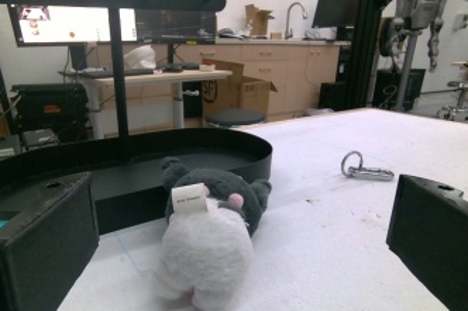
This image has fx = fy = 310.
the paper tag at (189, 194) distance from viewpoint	16.0 cm
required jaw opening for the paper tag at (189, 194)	1.7 cm
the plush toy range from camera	14.7 cm
